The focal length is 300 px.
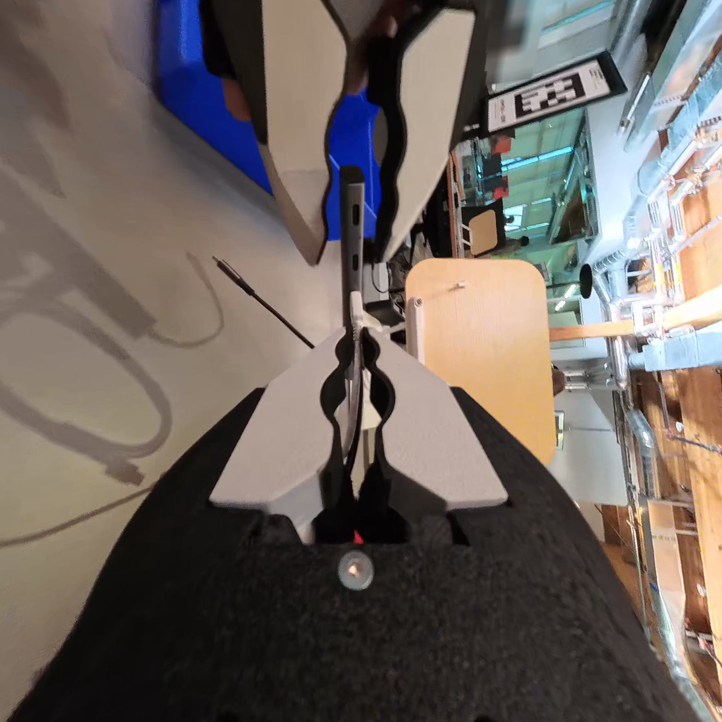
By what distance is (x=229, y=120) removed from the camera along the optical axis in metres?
0.25

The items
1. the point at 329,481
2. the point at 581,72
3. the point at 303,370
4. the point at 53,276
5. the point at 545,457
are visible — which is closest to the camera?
the point at 329,481

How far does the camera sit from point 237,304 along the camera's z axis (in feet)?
1.01

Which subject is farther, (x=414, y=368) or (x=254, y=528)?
(x=414, y=368)

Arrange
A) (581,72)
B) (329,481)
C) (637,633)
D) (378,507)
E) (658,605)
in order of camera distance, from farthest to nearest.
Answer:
1. (658,605)
2. (581,72)
3. (378,507)
4. (329,481)
5. (637,633)

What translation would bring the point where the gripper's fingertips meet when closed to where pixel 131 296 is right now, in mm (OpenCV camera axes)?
(-163, -31, 65)

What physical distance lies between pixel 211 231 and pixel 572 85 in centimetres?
102.7

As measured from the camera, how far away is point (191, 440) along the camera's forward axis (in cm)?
25.1

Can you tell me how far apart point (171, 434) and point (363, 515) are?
20.5 cm

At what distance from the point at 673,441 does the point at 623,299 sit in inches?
82.85

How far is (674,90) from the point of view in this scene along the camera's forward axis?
132.69 inches

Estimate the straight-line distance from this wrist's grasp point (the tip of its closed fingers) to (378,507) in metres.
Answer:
0.35

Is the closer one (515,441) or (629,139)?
(515,441)

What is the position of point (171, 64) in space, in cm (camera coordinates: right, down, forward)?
(-13.5, -21.1, 21.5)

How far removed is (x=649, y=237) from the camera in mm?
3945

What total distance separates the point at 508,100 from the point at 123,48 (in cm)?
100.9

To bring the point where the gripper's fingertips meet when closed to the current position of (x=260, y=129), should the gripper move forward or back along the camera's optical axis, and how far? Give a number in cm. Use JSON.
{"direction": "back", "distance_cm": 4.8}

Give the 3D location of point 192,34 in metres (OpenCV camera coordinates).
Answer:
(-0.120, -0.232, 0.215)

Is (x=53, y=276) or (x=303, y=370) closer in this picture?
(x=303, y=370)

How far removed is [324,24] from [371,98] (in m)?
0.04

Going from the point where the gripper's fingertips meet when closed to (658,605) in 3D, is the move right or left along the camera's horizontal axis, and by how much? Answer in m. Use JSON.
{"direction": "right", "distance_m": 4.028}

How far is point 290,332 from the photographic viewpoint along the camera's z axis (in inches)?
15.10

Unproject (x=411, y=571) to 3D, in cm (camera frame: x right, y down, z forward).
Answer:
(0.8, 3.4, 4.9)

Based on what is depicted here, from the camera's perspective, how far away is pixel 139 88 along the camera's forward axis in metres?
0.23

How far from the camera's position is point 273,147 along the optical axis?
0.11 metres

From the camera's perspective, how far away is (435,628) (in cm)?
4.3

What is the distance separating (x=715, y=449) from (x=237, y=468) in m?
4.71
